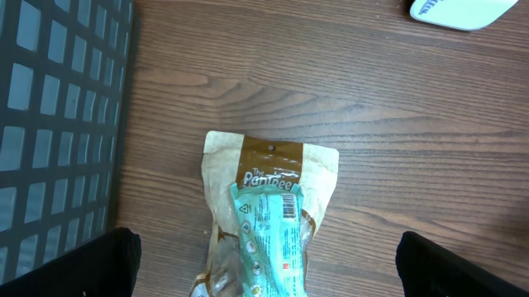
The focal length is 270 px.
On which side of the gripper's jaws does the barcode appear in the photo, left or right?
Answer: right
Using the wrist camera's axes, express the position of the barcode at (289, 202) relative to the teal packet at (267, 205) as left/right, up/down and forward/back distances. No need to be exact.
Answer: right by 2 cm, up by 0 cm and forward by 1 cm
